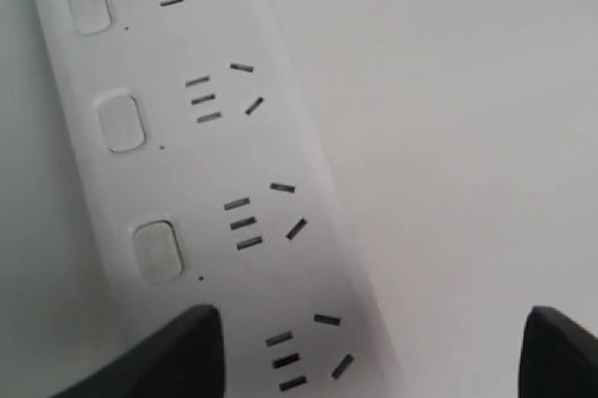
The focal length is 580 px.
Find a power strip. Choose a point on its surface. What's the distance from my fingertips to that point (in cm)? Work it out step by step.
Where the fingertips would meet: pixel (372, 380), depth: about 12.0 cm
Power strip: pixel (206, 176), depth: about 17.8 cm
Forward = object depth - fingertip depth = 17.8 - 12.0 = 5.8 cm
Right of the fingertips: about -5.0 cm
Down from the fingertips: about -4.6 cm
Total distance = sqrt(forward^2 + right^2 + down^2) = sqrt(5.8^2 + (-5.0)^2 + (-4.6)^2) = 8.9 cm
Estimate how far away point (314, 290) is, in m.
0.171
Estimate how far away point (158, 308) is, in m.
0.167
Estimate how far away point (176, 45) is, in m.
0.188
